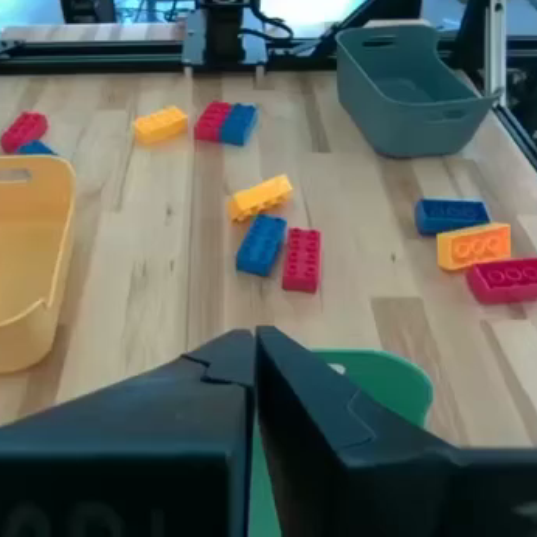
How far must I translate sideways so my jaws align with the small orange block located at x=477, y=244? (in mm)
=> 239 mm to the right.
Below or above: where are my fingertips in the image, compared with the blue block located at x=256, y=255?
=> In the image, the fingertips are below the blue block located at x=256, y=255.
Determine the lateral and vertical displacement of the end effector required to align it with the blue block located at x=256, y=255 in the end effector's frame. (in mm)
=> To center the blue block located at x=256, y=255 on the tool axis, the gripper moves 36 mm to the right and 97 mm down.
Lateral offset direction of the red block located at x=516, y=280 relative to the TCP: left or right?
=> For the red block located at x=516, y=280, it's right.
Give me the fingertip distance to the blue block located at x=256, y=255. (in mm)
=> It measures 356 mm.
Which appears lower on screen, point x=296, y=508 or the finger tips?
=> Point x=296, y=508 is lower in the image.
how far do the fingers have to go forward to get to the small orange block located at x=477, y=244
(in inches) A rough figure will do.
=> The small orange block located at x=477, y=244 is 14 in ahead.
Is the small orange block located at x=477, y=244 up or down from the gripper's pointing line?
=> To aim directly at the small orange block located at x=477, y=244, the end effector must shift, in its own frame, down.
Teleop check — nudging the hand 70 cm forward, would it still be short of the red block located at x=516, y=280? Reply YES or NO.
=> NO
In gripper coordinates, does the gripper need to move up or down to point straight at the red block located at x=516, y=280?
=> For pointing at the red block located at x=516, y=280, the required vertical shift in the gripper's own frame is down.
